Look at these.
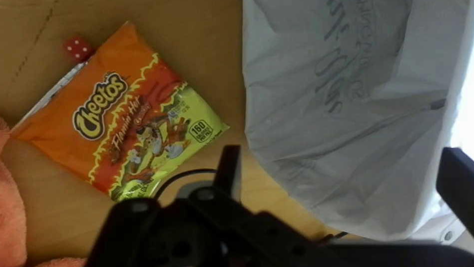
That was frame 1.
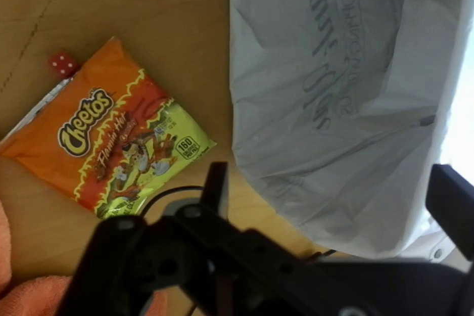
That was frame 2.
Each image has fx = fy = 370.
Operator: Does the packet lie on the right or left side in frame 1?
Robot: left
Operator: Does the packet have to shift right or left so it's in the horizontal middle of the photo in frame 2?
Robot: right
